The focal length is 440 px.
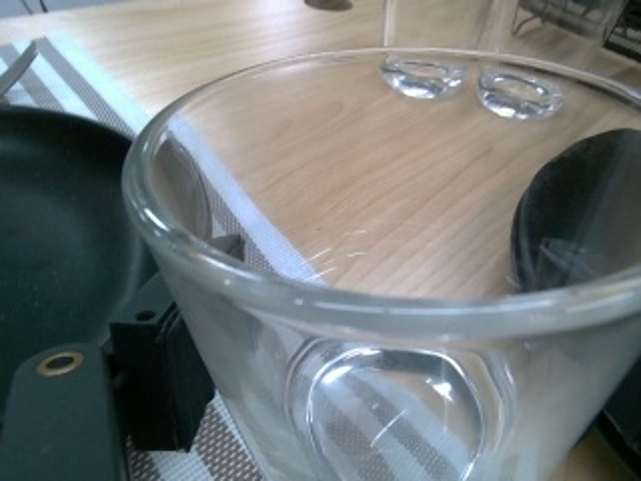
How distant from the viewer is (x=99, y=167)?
202mm

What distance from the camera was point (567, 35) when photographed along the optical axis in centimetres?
24.5

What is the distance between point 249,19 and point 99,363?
1.253ft

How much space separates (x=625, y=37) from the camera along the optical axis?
0.38 m

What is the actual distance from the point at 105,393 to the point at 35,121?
0.19m

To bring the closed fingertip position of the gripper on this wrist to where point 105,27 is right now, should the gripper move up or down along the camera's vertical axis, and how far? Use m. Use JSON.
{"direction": "up", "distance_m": 0.177}

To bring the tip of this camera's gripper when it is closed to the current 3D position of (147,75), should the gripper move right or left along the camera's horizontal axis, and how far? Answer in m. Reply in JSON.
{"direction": "left", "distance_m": 0.136}

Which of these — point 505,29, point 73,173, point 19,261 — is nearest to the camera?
point 19,261

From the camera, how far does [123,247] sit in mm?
178

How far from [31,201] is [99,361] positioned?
6.15 inches

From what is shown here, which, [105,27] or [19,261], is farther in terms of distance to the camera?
[105,27]

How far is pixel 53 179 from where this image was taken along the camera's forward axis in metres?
0.20

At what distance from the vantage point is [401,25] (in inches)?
10.82

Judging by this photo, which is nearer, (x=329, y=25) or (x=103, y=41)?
(x=103, y=41)

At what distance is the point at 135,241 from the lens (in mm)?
177

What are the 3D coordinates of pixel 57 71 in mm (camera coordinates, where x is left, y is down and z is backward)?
(175, -113, -299)

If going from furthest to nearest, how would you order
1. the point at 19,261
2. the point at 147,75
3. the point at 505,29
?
the point at 147,75, the point at 505,29, the point at 19,261

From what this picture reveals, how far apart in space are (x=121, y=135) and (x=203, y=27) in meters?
0.21

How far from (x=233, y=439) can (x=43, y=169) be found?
0.15 metres

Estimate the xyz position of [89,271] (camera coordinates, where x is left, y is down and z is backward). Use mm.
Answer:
(89, 12, -172)

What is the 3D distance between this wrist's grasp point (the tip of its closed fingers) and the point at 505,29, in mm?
216

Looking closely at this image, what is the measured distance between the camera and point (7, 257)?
0.579 feet

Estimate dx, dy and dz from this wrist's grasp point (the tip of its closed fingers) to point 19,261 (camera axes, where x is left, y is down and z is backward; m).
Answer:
(0.135, 0.002, -0.064)

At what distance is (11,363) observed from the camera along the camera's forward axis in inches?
5.75

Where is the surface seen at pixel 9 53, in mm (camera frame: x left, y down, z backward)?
(216, -130, -313)

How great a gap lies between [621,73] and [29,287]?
0.44 meters

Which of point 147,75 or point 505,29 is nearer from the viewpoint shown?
point 505,29
